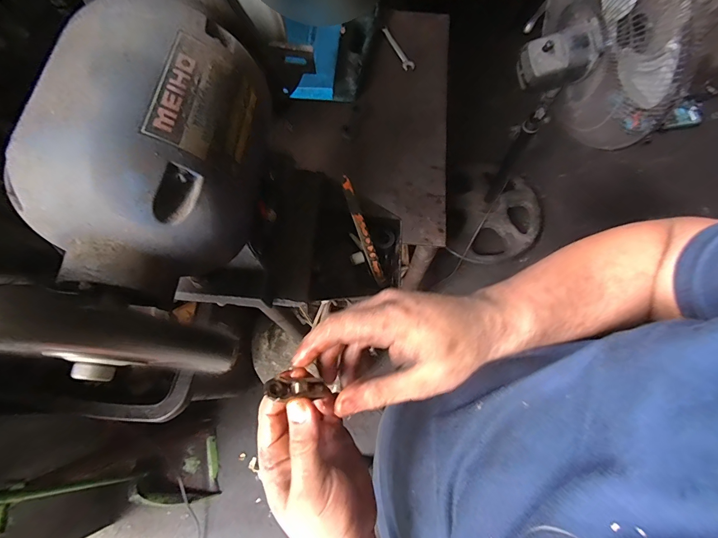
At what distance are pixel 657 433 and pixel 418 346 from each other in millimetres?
131

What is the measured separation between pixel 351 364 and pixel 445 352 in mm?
86

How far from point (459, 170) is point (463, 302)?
157.1cm

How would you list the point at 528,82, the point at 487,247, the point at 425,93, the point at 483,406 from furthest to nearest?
the point at 487,247 > the point at 528,82 > the point at 425,93 > the point at 483,406

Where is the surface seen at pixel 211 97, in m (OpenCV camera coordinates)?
(-0.090, -0.104, 0.217)

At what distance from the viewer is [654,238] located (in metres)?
0.31

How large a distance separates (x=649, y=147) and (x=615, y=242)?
6.703 feet

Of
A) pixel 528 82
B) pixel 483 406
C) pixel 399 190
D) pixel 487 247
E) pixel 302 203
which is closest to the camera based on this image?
pixel 483 406

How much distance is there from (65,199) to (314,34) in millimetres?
736

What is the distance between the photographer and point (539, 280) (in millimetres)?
295

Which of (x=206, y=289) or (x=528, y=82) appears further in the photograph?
(x=528, y=82)

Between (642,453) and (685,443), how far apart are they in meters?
0.02

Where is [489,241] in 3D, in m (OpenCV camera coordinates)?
(0.557, -0.116, 1.522)

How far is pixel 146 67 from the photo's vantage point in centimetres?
19.8

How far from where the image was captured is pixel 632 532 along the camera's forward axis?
0.580 ft

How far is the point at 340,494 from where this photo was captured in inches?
9.43

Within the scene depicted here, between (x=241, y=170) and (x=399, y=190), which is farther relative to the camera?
(x=399, y=190)

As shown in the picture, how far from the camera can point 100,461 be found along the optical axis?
3.627 ft

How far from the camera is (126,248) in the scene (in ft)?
0.68

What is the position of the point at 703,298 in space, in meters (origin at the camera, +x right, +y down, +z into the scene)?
(0.239, 0.020, 0.247)

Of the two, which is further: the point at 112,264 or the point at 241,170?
the point at 241,170

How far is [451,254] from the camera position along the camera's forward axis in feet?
4.95

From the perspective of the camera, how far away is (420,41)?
33.09 inches
